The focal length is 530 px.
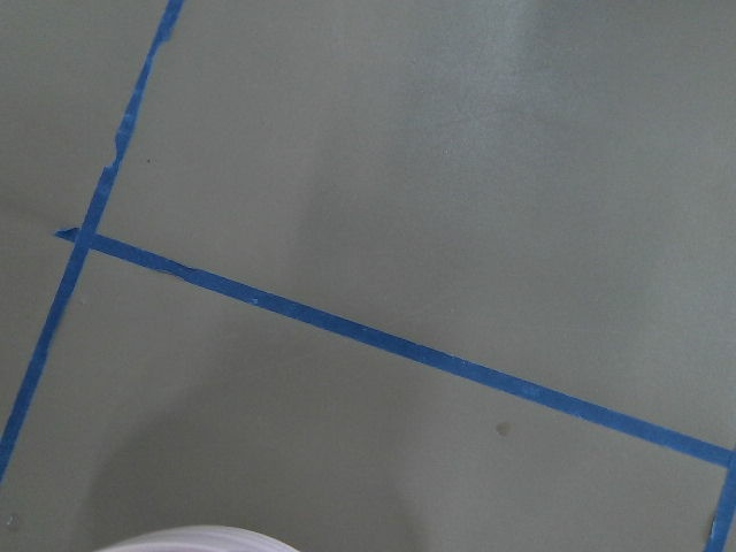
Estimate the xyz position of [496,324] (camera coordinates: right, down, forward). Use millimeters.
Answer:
(73, 29, 307)

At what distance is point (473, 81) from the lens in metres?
0.320

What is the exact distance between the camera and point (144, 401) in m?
0.314

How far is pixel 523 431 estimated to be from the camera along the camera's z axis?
30.1 cm

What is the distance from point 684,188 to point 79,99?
37.0cm

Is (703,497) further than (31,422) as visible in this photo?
No

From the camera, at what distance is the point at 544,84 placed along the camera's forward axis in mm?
317

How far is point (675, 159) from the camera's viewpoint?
1.016 ft

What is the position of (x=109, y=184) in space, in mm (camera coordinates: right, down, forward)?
(-160, -55, 327)

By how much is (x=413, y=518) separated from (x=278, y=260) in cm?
16.7

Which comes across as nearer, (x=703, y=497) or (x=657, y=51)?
(x=703, y=497)

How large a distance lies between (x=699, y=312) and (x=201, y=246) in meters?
0.292

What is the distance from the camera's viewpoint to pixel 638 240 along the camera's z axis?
30.7 cm

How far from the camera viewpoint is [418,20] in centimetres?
32.5

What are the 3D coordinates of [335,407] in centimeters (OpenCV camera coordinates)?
(-2.0, 7.7, 30.8)

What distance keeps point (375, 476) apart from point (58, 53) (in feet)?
1.074

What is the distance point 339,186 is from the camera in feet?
1.046

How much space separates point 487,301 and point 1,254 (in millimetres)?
297

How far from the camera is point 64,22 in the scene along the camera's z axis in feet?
1.111

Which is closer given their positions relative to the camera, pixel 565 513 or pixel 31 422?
pixel 565 513

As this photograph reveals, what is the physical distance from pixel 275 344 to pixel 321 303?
1.43 inches
